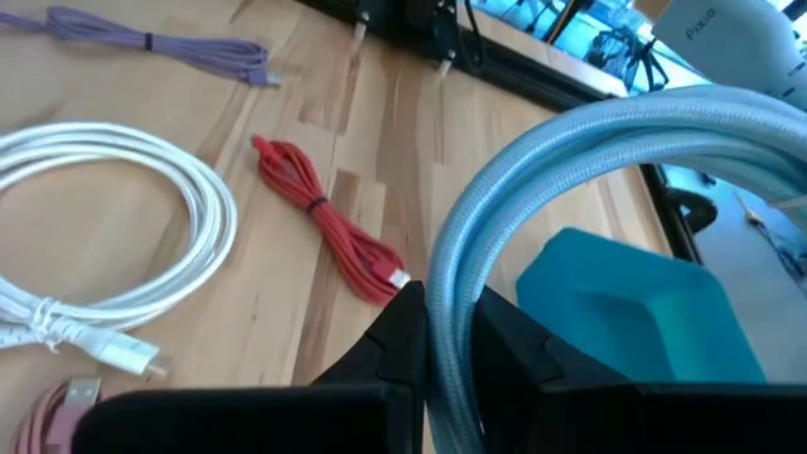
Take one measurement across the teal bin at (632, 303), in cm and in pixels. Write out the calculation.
Real size ≈ 19.2 cm
Opposite edges: (518, 279), (748, 346)
Apparent size = √((748 - 518)² + (346 - 279)²) = 240 px
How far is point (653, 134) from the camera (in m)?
0.080
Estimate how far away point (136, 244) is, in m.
0.245
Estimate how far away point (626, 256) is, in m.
0.340
